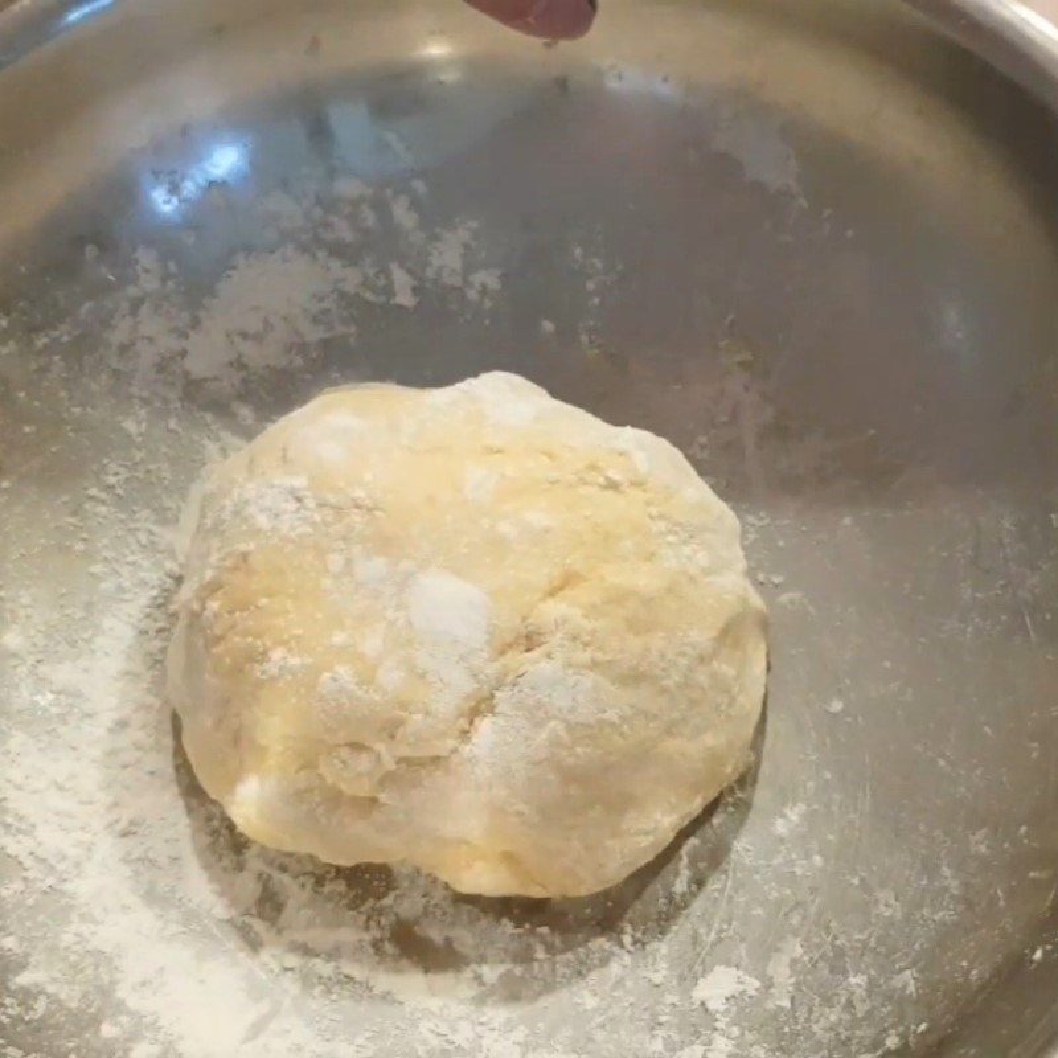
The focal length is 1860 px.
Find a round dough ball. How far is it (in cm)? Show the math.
Location: (466, 638)
Edge pixels: (180, 595), (762, 680)
Size in the image = √((762 - 180)² + (680 - 595)²) = 588 px
Real size ≈ 14.5 cm
Depth = focal length × real size / size in the image = 1860 × 14.5 / 588 = 45.9 cm
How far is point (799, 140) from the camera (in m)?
0.53
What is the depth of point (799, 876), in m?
0.48
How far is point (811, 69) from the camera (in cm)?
52.1
